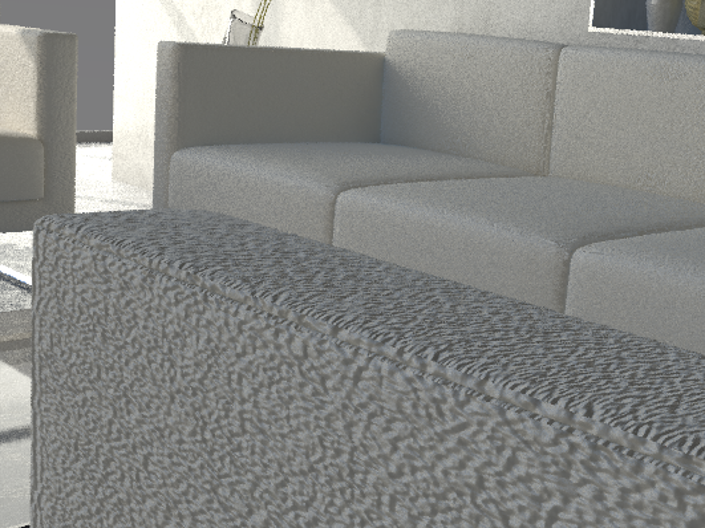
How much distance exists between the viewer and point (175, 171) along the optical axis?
2609 mm

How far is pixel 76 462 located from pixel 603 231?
1497 mm

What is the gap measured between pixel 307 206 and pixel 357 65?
76cm

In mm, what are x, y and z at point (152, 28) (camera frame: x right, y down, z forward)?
(-702, -830, 4217)

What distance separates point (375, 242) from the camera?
2.12 m

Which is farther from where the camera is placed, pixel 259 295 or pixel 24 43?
pixel 24 43

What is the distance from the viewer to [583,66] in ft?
8.13

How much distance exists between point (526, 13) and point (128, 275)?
2.58 meters

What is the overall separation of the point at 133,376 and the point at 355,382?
0.42ft

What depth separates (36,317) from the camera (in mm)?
501

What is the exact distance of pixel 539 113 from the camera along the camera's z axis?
8.48 feet

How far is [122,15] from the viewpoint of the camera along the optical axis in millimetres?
4358

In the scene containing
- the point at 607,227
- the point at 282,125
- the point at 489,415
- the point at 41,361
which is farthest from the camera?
the point at 282,125

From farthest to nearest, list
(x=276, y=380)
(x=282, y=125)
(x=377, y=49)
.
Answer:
(x=377, y=49) → (x=282, y=125) → (x=276, y=380)

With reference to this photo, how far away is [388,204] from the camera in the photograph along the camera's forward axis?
6.87ft

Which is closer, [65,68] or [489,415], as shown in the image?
[489,415]

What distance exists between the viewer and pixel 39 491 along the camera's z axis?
0.51 metres

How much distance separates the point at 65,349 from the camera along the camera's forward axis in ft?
1.58

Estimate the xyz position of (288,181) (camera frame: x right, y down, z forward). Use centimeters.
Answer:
(-12, -16, 231)

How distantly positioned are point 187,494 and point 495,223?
60.1 inches

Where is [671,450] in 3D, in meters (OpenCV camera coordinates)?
(0.07, 0.04, 0.27)

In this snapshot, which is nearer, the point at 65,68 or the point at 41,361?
the point at 41,361

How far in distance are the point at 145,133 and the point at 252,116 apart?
1.65m
